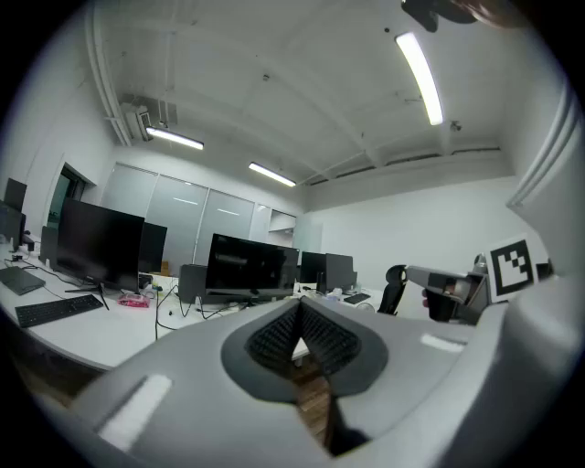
Estimate the distance between the camera and the spot at 371,291. Reply in plain English.
Answer:
I'd estimate 1.65 m.
Let me know the depth of the spot at 303,208. Reply in plain English.
Answer:
Its depth is about 4.47 m.
distance camera the spot at 221,140
Reply in plain English.
Answer:
Around 2.84 m.
